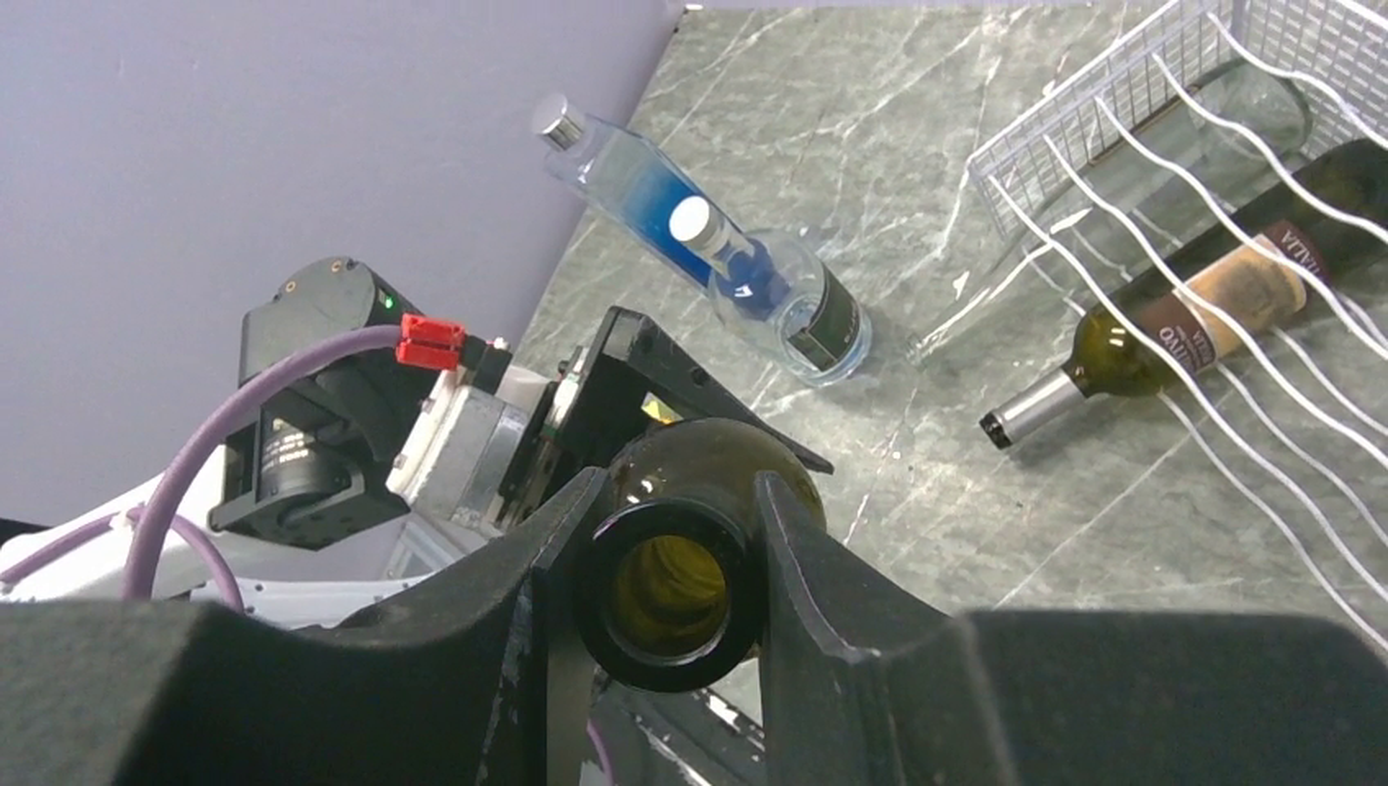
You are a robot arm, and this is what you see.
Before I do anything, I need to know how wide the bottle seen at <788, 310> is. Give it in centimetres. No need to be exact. 9 centimetres
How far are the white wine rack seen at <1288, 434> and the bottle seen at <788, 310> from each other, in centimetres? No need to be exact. 35 centimetres
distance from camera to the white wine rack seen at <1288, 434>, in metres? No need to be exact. 0.47 metres
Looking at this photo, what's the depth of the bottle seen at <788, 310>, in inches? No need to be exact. 22 inches
